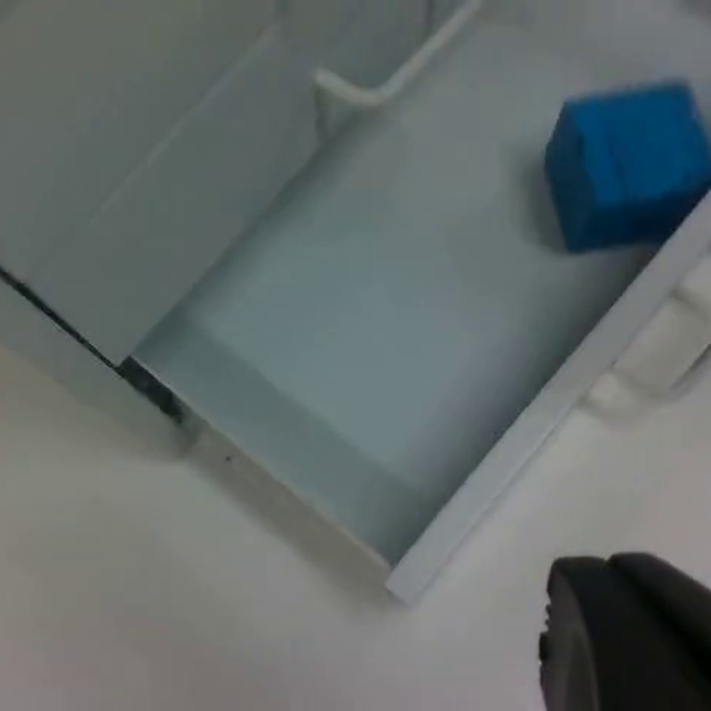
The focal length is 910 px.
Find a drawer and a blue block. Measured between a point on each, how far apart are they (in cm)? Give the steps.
Drawer: pixel (40, 122), depth: about 24.1 cm
Blue block: pixel (630, 154), depth: about 36.3 cm
Offset across the image: about 20.7 cm
Depth offset = 36.3 - 24.1 = 12.2 cm
Distance = sqrt(offset across the image^2 + depth offset^2) = sqrt(20.7^2 + 12.2^2) = 24.0 cm
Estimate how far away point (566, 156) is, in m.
0.389
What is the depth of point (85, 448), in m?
0.445
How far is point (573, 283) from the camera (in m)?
0.412
